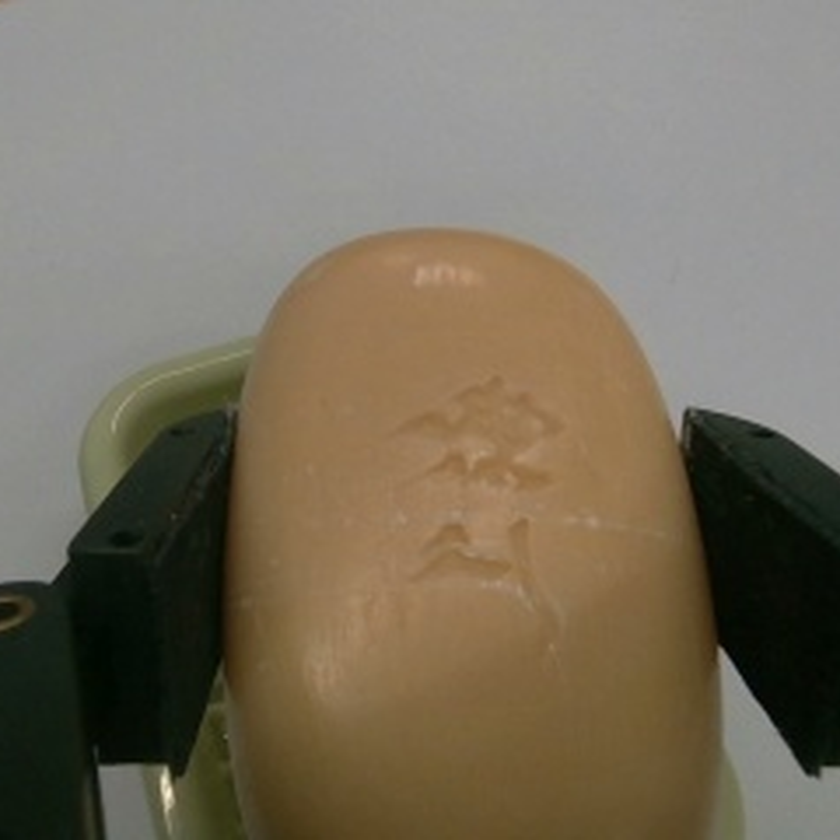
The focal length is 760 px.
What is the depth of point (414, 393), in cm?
8.5
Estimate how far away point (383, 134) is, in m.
0.231
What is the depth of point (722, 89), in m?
0.247
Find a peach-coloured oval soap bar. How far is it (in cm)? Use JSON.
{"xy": [470, 638], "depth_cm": 7.1}
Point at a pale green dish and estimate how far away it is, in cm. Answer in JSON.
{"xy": [187, 386], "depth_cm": 14.8}
